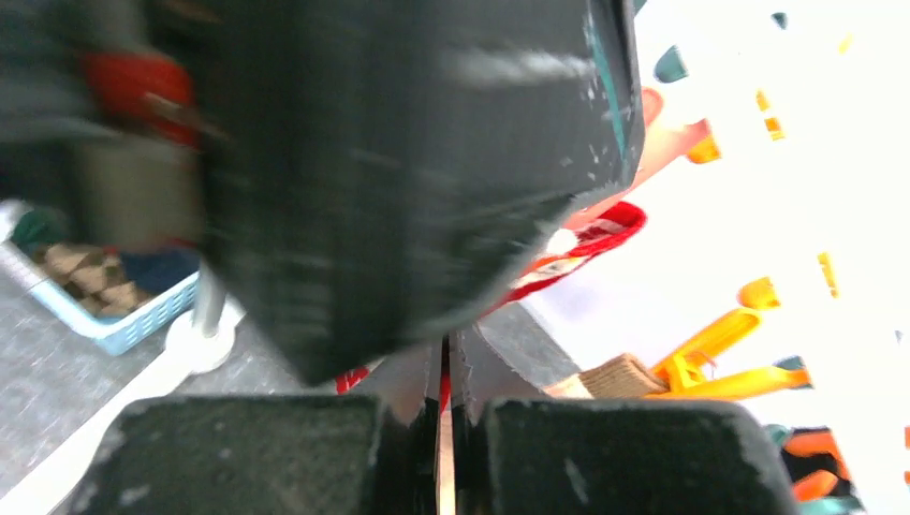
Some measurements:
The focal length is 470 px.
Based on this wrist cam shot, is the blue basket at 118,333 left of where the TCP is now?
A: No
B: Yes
B: Yes
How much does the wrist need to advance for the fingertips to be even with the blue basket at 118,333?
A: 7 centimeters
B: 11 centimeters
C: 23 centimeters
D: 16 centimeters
B: 11 centimeters
